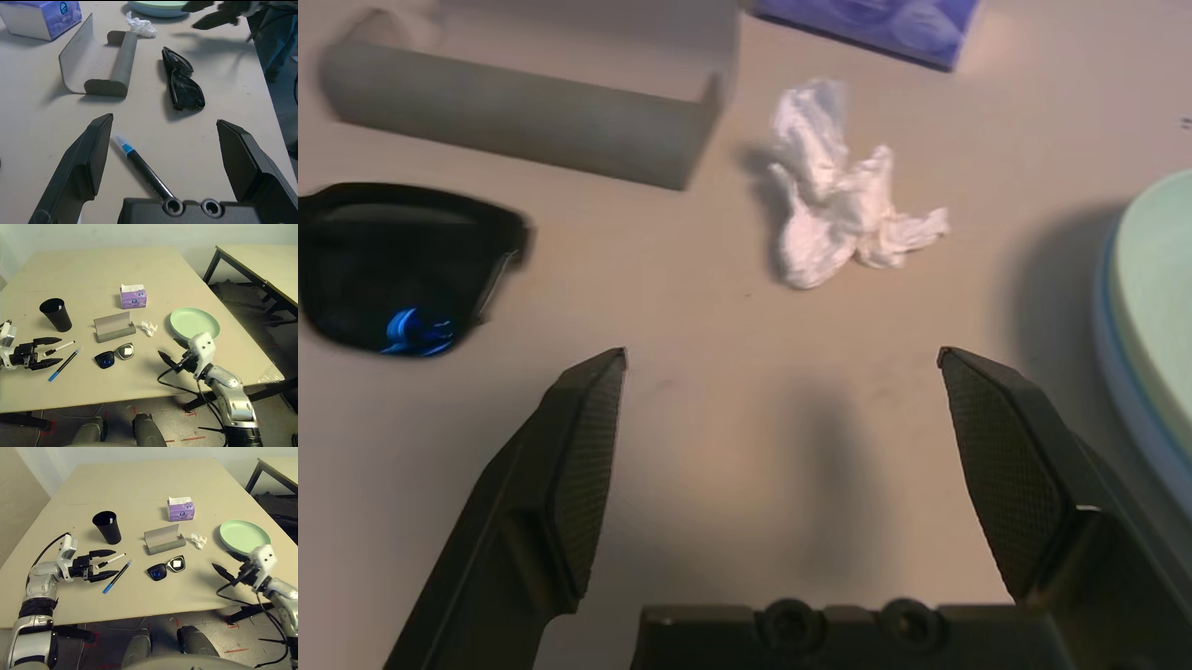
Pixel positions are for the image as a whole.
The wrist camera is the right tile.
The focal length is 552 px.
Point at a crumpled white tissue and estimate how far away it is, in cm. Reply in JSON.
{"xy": [842, 210], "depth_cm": 19.6}
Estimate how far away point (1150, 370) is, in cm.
14.5
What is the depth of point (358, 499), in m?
0.150
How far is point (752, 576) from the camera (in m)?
0.143
